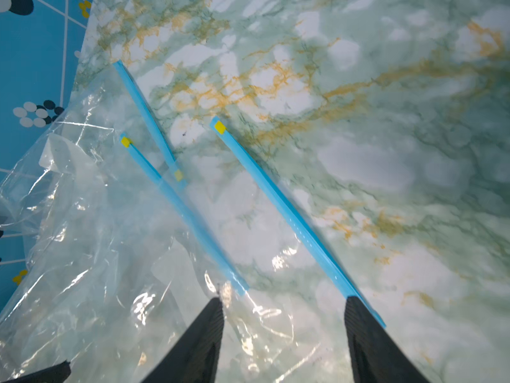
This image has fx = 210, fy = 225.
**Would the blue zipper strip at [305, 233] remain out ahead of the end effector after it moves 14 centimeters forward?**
no

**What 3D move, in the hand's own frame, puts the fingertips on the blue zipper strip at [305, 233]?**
2.5 centimeters to the right; 4.0 centimeters down; 10.3 centimeters forward

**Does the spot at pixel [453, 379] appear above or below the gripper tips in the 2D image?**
below

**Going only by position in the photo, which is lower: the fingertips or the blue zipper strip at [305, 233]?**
the fingertips

